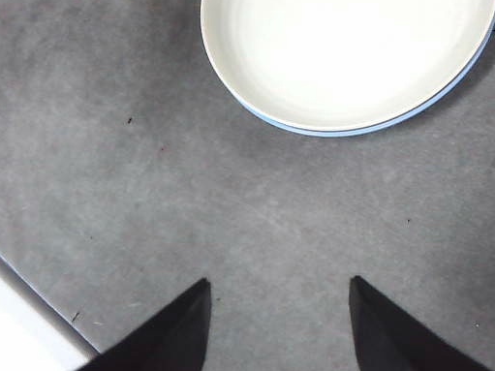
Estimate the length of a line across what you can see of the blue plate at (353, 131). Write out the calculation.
Physical size ≈ 18.6 cm
Opposite edges: (204, 46), (484, 46)
Size in pixels = 484 - 204 = 280 px
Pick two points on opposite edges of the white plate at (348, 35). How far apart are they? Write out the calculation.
Physical size ≈ 18.6 cm
Opposite edges: (204, 46), (484, 46)
Size in pixels = 484 - 204 = 280 px
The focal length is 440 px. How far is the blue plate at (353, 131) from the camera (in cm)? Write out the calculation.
Depth = focal length × physical size / size in pixels = 440 × 18.6 / 280 = 29.2 cm
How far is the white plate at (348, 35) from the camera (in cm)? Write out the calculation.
Depth = focal length × physical size / size in pixels = 440 × 18.6 / 280 = 29.2 cm
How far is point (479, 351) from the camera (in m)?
0.247
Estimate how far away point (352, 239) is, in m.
0.283
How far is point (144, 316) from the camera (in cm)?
31.2
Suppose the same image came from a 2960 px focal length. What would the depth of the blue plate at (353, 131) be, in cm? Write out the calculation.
Depth = focal length × physical size / size in pixels = 2960 × 18.6 / 280 = 196.6 cm
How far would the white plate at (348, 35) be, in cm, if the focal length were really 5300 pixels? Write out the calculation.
Depth = focal length × physical size / size in pixels = 5300 × 18.6 / 280 = 352.1 cm
